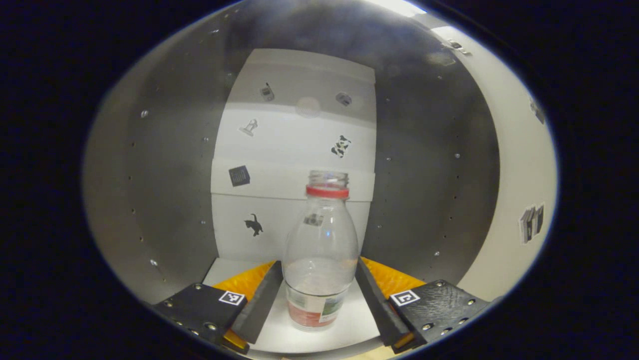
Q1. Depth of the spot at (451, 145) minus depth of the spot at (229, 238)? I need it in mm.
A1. About -121 mm

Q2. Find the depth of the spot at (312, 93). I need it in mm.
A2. About 322 mm

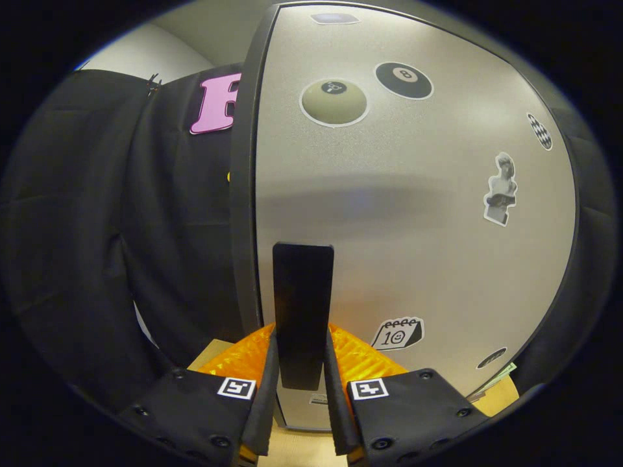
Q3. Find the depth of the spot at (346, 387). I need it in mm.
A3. About 60 mm

